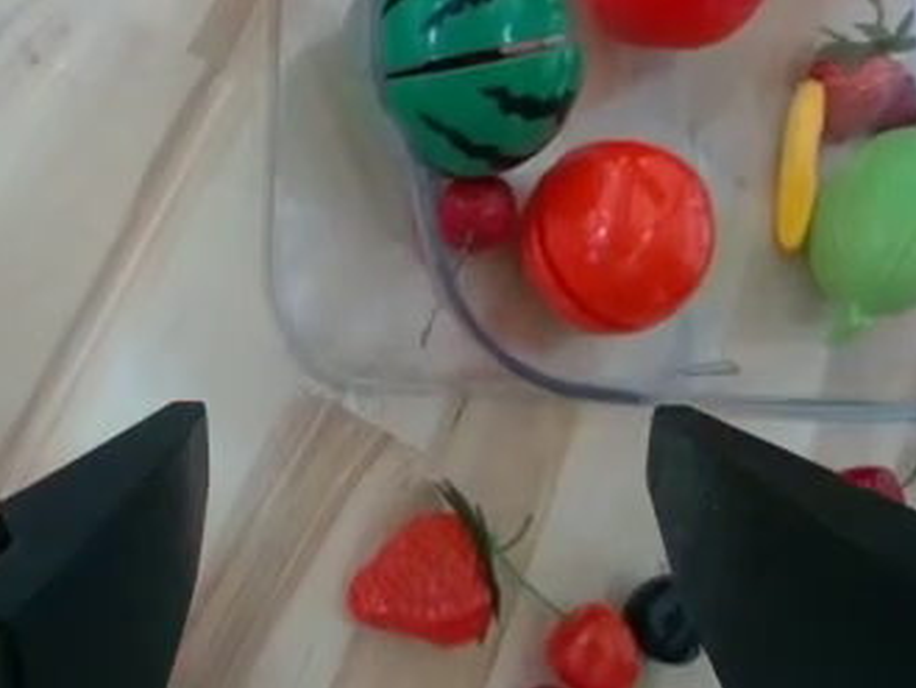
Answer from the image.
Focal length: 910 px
### pointing line of jaws within 15 mm of the small red berry located at (474, 210)
no

### how far do I still have to push forward to be even with the striped melon located at (483, 54)
124 mm

### How far do the fingertips need to slide left or right to match up with the striped melon located at (483, 54)?
right 21 mm

### tool tip to the strawberry located at (427, 597), distance please
124 mm

